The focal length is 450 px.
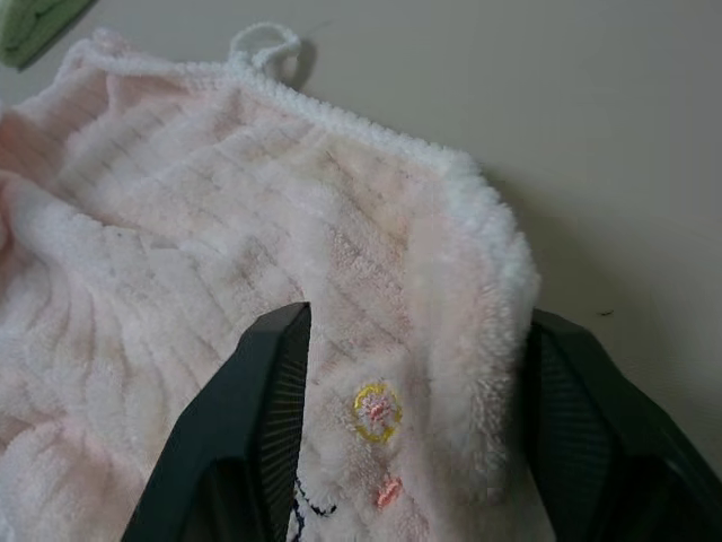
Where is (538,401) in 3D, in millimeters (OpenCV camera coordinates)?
(31, 22, 74)

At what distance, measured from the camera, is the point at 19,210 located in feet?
0.723

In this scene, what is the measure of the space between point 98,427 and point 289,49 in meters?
0.182

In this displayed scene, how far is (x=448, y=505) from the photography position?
8.8 centimetres

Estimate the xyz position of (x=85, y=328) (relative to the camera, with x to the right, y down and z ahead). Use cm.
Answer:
(-10.7, 2.3, 17.6)

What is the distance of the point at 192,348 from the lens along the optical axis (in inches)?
5.97

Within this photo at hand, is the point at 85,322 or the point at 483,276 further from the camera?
the point at 85,322

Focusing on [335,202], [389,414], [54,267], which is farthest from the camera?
[54,267]

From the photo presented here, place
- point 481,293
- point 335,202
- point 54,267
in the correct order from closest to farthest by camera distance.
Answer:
point 481,293 < point 335,202 < point 54,267

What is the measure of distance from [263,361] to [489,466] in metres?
0.044

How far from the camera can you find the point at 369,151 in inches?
6.50

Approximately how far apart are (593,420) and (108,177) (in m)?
0.250

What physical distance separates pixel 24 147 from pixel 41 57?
23.1cm

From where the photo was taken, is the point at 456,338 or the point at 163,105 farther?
the point at 163,105

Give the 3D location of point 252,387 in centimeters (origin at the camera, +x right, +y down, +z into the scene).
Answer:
(-1.5, 1.7, 6.7)

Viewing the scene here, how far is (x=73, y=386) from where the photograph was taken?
159mm

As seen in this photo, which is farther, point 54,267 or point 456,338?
point 54,267

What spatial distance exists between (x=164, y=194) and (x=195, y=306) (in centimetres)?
7.2

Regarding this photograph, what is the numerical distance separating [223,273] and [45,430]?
84 millimetres

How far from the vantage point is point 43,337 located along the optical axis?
17.8cm

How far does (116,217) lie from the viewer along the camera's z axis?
210 millimetres

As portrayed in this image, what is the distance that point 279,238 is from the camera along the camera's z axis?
16.4 cm

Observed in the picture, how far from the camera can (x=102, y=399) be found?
0.153m
